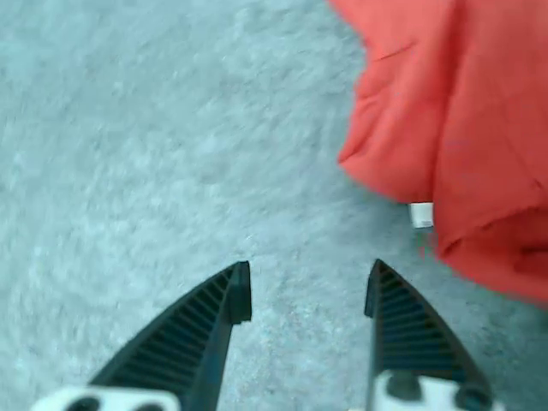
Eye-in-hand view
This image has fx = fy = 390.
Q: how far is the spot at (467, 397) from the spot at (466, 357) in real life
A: Roughly 0.014 metres
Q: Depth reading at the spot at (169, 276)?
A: Roughly 0.248 metres
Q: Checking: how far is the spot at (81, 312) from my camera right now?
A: Roughly 0.259 metres
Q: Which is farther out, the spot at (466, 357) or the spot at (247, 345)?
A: The spot at (247, 345)
